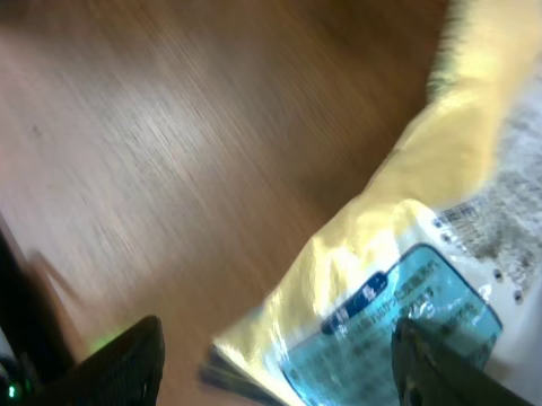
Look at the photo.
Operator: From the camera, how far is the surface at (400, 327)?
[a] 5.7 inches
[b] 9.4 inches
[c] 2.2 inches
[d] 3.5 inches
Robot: [d]
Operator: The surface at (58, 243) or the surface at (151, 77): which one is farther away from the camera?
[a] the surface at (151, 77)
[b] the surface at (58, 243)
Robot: [b]
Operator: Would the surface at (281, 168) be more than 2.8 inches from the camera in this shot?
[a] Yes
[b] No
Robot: [a]
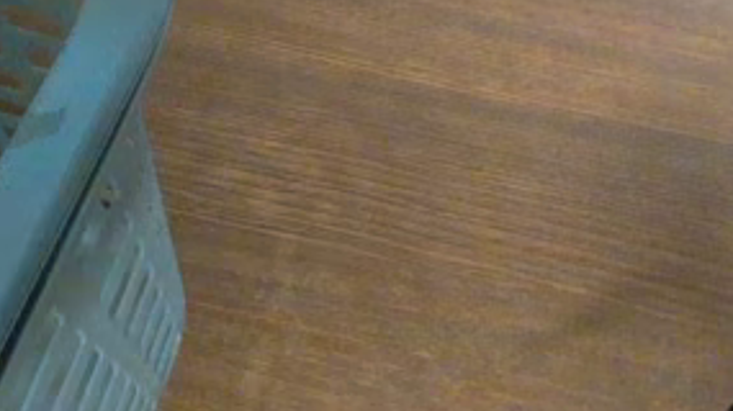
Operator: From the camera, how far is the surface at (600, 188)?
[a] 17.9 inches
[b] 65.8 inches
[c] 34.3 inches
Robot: [a]
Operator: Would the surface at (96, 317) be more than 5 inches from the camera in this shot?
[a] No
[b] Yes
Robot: [b]
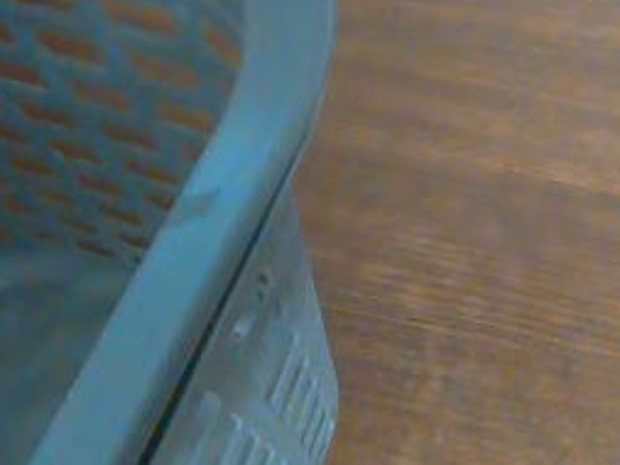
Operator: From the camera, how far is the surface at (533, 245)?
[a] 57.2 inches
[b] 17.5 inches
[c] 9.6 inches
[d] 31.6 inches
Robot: [b]
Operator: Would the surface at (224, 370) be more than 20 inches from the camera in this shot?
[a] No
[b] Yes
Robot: [a]
